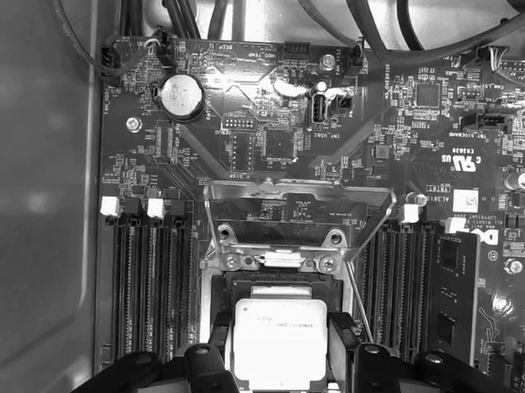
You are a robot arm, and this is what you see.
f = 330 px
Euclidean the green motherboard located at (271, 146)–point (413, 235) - 84 millimetres.
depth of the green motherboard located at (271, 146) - 164 millimetres.
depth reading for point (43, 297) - 126 millimetres.
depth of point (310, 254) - 161 millimetres.
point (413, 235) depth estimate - 162 millimetres.
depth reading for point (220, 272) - 161 millimetres.
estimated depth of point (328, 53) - 163 millimetres.
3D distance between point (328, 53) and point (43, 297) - 168 millimetres.
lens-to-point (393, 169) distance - 165 millimetres.
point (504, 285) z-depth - 168 millimetres.
